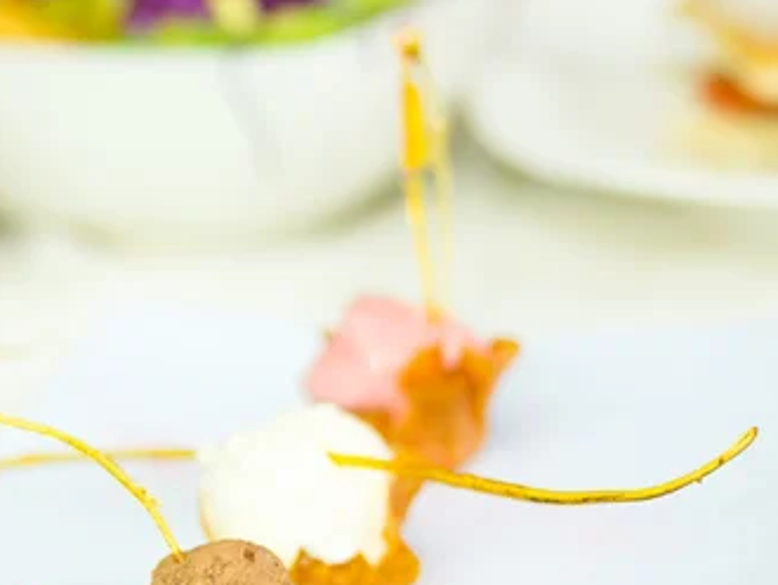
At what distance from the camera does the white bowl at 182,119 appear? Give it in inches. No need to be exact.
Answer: ~32 in
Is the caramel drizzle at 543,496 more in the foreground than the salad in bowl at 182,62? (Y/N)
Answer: Y
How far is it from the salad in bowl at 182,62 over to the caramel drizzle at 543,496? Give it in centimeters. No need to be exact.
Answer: ~27 cm
